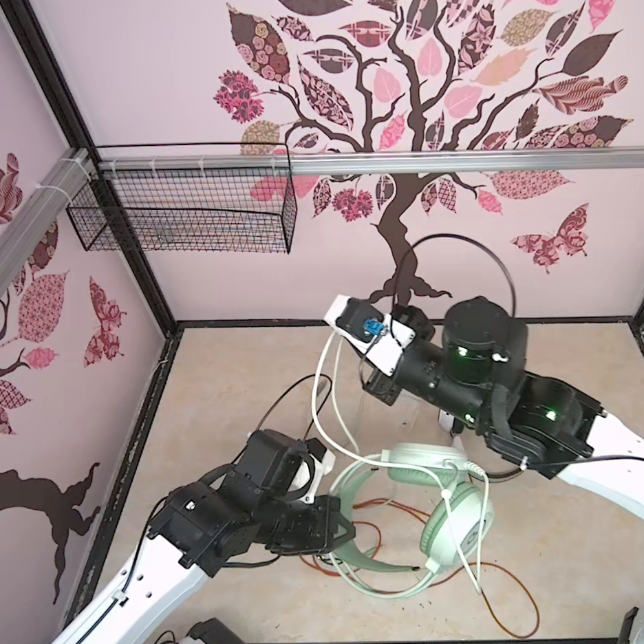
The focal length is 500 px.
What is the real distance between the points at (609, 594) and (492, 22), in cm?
94.5
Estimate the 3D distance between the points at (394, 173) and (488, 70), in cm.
24.6
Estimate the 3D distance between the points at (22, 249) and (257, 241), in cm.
34.5
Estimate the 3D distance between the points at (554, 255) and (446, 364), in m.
0.83
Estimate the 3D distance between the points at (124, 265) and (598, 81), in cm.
99.2
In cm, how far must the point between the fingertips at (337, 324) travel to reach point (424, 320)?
10.9
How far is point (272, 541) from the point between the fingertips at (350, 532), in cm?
15.4
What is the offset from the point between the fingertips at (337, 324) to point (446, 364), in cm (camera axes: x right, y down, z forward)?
11.1, 4.8, -13.4
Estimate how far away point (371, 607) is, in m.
0.82
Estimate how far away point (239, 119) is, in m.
0.89
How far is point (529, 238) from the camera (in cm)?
111.9
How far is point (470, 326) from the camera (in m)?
0.42
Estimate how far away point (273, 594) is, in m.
0.84
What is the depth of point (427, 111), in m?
0.89
